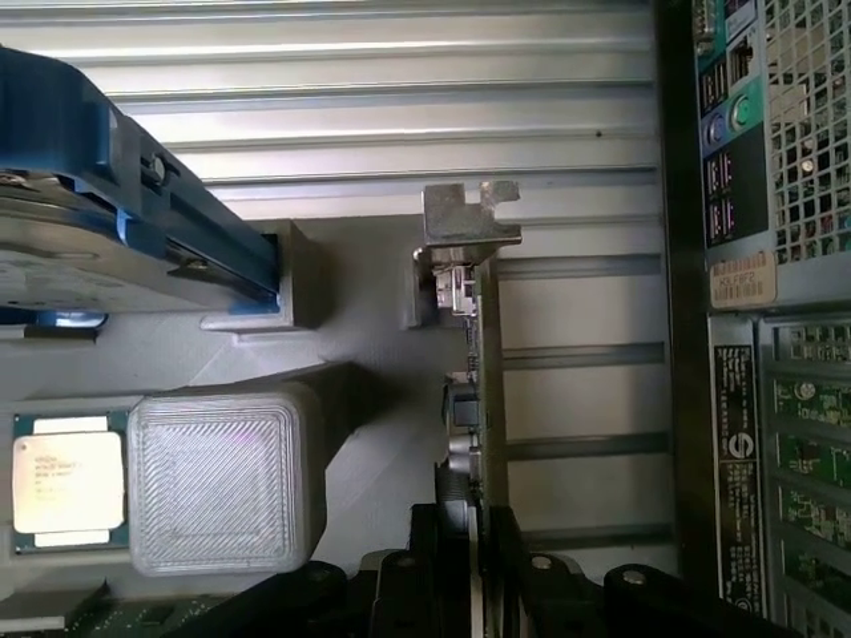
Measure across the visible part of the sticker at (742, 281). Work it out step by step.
Real span: about 1.7 cm
Opposite edges: (741, 259), (745, 305)
Apparent span = sqrt((745 - 741)^2 + (305 - 259)^2) = 46 px
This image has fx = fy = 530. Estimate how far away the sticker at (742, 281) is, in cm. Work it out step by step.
Depth = focal length * real span / apparent span = 530 * 1.7 / 46 = 19.6 cm
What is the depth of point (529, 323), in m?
0.23
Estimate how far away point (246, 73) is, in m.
0.23
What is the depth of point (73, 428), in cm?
20.4
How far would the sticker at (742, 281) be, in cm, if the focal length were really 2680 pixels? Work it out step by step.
Depth = focal length * real span / apparent span = 2680 * 1.7 / 46 = 99.0 cm
